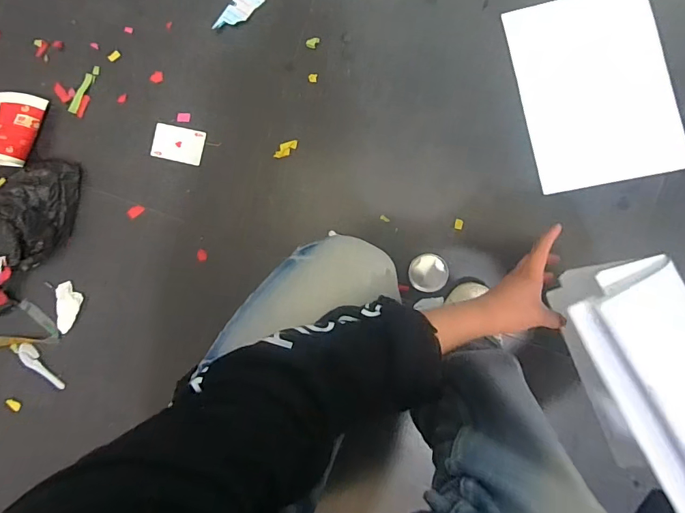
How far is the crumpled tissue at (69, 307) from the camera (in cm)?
76.0
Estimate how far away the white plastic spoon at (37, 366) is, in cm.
76.0
